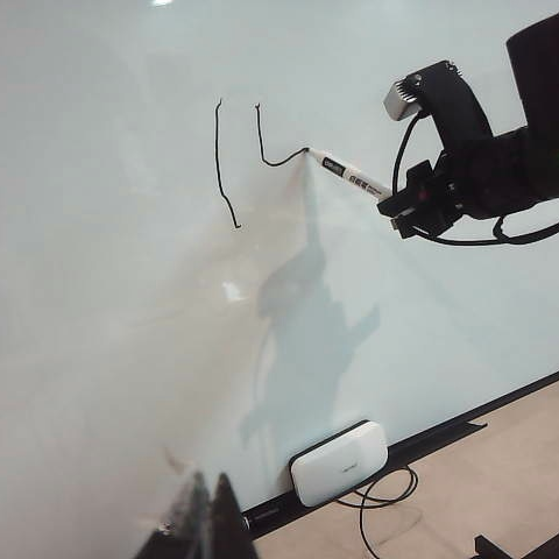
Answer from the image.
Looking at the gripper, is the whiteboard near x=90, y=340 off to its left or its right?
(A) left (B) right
(A) left
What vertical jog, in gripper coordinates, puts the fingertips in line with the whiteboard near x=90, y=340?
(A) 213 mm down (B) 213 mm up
(A) 213 mm down
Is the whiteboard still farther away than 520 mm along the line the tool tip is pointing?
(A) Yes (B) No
(B) No
